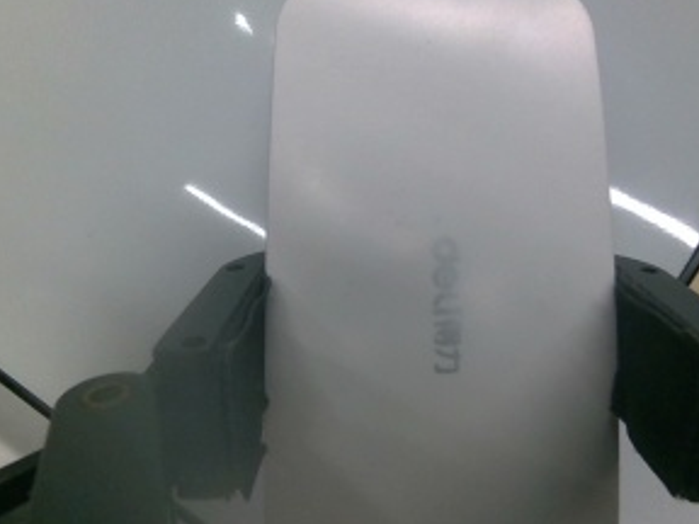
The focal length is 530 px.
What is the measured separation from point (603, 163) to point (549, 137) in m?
0.010

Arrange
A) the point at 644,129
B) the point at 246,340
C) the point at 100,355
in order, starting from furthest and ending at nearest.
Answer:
the point at 100,355 → the point at 644,129 → the point at 246,340

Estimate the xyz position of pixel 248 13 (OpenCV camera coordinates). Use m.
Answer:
(-0.028, -0.069, 0.148)

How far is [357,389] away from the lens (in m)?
0.084

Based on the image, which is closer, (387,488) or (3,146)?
(387,488)

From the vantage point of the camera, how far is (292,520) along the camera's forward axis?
85mm

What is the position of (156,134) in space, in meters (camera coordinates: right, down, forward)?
(-0.053, -0.036, 0.151)

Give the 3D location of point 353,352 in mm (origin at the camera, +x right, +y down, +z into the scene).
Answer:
(1, 14, 84)

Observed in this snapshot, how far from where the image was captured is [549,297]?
0.273ft

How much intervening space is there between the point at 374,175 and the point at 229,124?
74 mm

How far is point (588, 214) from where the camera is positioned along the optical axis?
0.085 meters

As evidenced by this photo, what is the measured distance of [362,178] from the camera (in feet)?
0.286

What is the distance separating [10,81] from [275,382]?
0.447 ft

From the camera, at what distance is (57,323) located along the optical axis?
0.152 metres

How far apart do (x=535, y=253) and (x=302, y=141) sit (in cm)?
4.3

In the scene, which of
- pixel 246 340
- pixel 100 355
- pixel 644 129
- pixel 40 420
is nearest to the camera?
pixel 246 340

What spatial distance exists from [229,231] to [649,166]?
0.361 feet

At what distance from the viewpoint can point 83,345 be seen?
150 millimetres

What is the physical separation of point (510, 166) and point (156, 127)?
10.6cm

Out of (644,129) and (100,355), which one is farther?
(100,355)

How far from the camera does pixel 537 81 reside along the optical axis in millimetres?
88

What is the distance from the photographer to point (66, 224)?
0.154 m

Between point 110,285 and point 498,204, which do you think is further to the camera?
point 110,285
